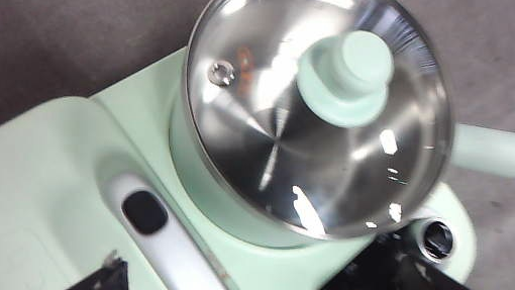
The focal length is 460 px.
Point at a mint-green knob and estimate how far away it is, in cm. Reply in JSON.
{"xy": [345, 70], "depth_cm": 21.0}
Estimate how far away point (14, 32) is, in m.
0.36
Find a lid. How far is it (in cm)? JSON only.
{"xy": [321, 119], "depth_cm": 23.0}
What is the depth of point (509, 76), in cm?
48.9
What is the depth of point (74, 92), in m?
0.36
